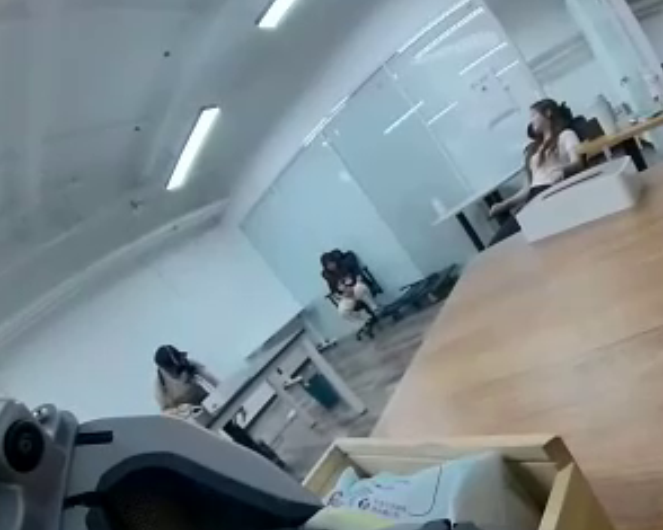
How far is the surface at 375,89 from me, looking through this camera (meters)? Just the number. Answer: 3.529
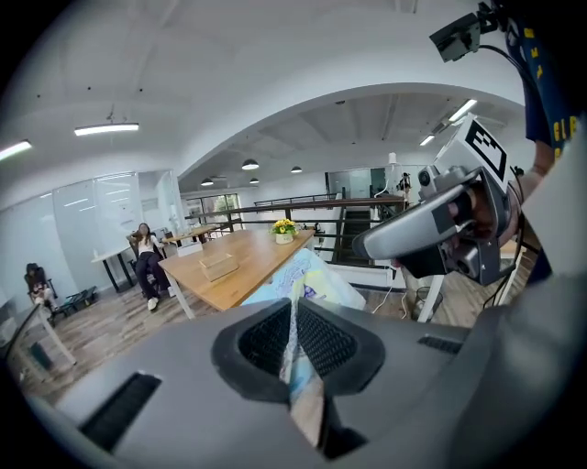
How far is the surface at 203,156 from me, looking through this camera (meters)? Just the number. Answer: 2.266
